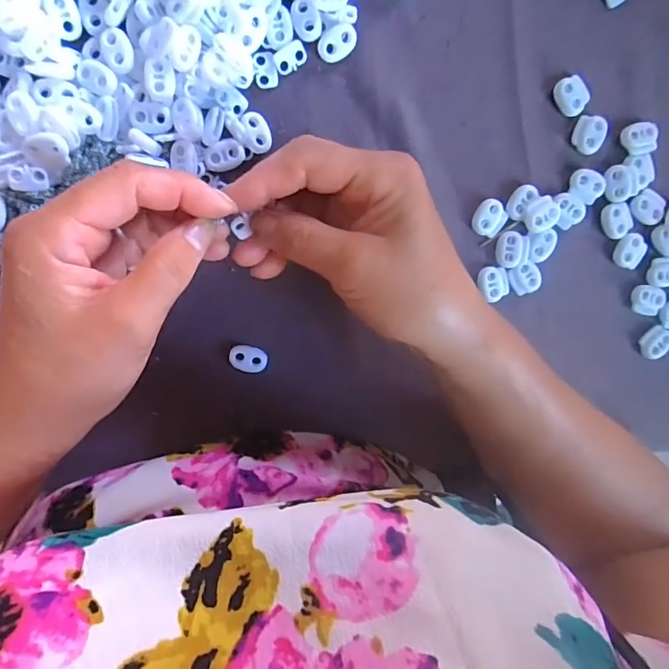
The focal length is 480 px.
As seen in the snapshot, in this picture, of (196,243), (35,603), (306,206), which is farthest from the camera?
(306,206)

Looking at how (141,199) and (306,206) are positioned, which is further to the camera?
(306,206)

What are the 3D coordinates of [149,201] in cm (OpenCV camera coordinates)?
(-7.5, -5.4, 18.9)

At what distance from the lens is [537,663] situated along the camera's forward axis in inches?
6.29

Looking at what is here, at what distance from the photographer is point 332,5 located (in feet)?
0.837

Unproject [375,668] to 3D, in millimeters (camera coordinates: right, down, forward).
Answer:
(14, 112, 166)

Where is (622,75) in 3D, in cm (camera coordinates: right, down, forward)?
(17.5, -15.7, 29.2)

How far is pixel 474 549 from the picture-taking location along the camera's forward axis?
0.186m

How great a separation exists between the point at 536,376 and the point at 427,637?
135 millimetres

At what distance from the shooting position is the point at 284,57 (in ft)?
0.853

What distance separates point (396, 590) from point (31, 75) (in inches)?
11.57

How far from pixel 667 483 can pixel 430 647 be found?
0.199 metres

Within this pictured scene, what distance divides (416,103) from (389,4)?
0.179ft

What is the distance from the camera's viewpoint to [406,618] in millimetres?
172

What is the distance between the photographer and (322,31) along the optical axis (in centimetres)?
25.9

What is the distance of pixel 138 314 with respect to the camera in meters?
0.186

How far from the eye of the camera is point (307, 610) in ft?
0.584

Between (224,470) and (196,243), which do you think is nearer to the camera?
(196,243)

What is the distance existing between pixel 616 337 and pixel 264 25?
297mm

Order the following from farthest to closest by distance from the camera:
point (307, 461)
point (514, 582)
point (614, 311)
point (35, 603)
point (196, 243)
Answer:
point (614, 311)
point (307, 461)
point (196, 243)
point (514, 582)
point (35, 603)

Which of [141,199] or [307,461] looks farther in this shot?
[307,461]

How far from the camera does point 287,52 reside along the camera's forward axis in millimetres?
259

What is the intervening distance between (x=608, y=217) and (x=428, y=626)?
263mm
